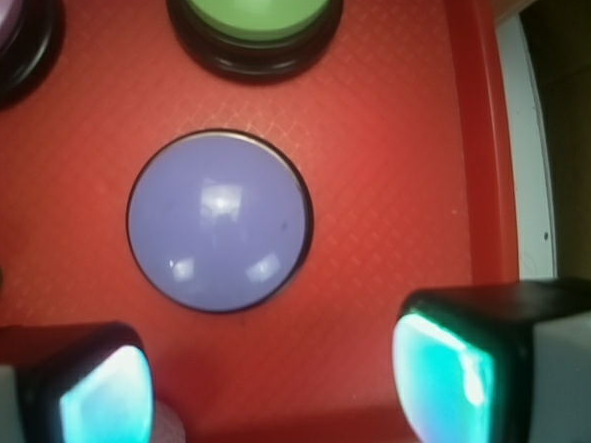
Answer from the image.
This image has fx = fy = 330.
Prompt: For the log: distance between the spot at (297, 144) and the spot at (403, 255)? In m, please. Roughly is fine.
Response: 0.08m

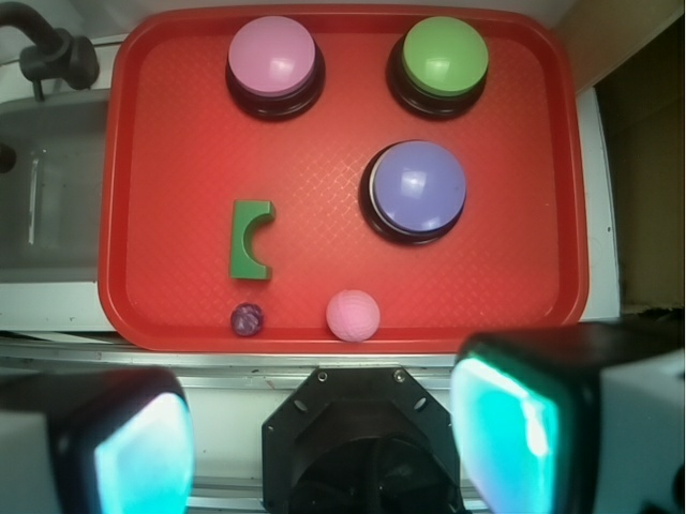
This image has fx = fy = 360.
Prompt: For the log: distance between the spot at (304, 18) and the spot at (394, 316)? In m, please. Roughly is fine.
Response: 0.27m

